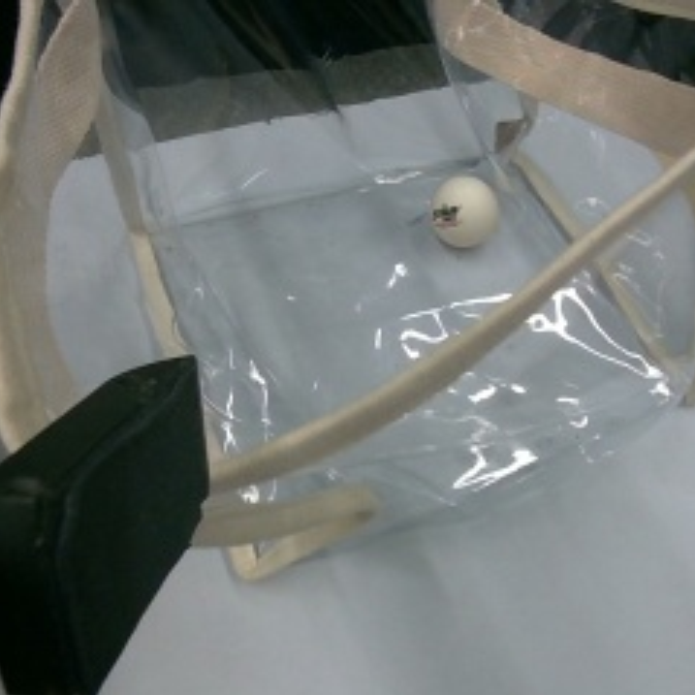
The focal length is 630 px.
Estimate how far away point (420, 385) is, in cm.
12.1
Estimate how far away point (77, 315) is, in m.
0.322
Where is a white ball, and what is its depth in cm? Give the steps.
Pixel: (463, 202)
Opposite edges: (465, 175), (465, 245)
Apparent span = 245 - 175 = 70 px
Physical span ≈ 4.2 cm
Depth = focal length * physical span / apparent span = 630 * 4.2 / 70 = 37.8 cm
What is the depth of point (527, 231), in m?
0.390
